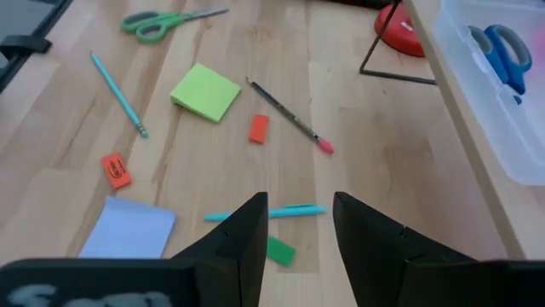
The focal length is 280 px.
farther from camera: the teal pen located at [294, 211] or the spot at [488, 143]?
the teal pen located at [294, 211]
What's the camera's distance to the spot at [339, 23]? No need to be exact.
about 56 centimetres
The spot at [193, 79] closer than 90 centimetres to the lens? (Y/N)
Y
Where along the depth axis is the spot at [56, 263], counting from the camera? No need to be exact.
about 3 centimetres
Is the spot at [107, 217] or the spot at [70, 123] the nearer one?
the spot at [107, 217]
Could you estimate how far the spot at [138, 20] is from the camera? No need to be exact.
about 46 centimetres
Kindly provide the distance between the spot at [107, 217] and the spot at [70, 123]. No need to be exact.
about 15 centimetres
What's the distance between the spot at [339, 23] and the teal pen located at [294, 211]? No need to be exact.
about 42 centimetres
